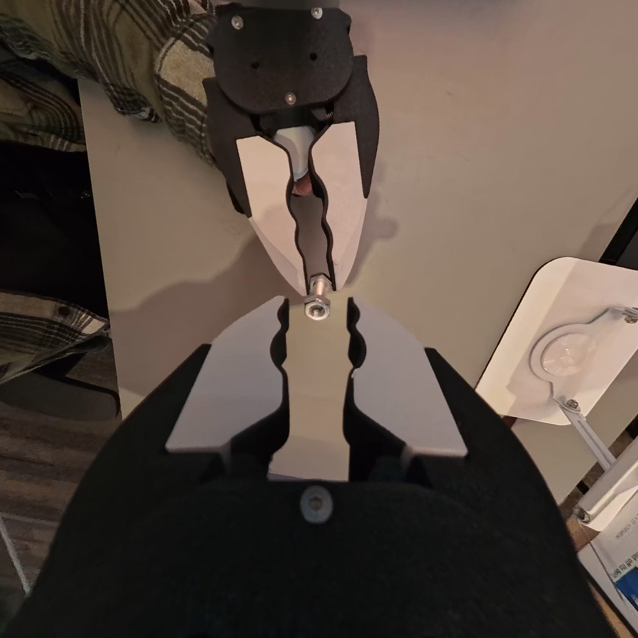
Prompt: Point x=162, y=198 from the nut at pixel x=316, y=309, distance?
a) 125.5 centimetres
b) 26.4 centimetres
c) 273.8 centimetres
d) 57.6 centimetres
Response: b

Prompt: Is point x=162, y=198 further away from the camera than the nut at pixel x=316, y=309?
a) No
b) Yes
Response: b

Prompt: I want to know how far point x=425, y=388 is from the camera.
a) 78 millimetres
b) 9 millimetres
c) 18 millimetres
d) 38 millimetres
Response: a

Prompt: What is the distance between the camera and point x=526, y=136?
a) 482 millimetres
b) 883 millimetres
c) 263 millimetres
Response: c

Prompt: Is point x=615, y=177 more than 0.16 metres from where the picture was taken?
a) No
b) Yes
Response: b

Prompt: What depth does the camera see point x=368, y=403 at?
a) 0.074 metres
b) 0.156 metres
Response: a

